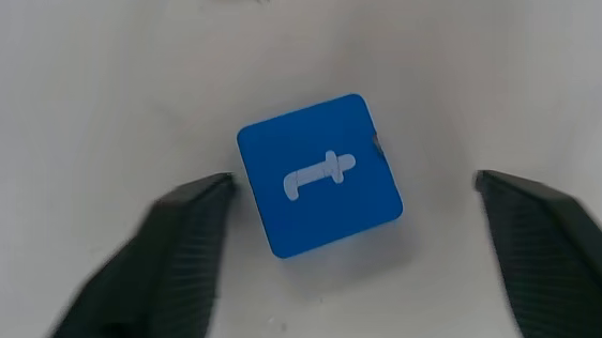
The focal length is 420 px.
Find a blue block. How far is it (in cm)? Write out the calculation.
Location: (319, 175)
Opposite edges: (255, 196), (382, 153)
Size in pixels = √((382 - 255)² + (196 - 153)²) = 134 px
True size ≈ 3.0 cm
Depth = focal length × true size / size in pixels = 420 × 3.0 / 134 = 9.4 cm
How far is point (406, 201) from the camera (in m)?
0.104
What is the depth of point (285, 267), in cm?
10.0
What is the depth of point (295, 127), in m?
0.095
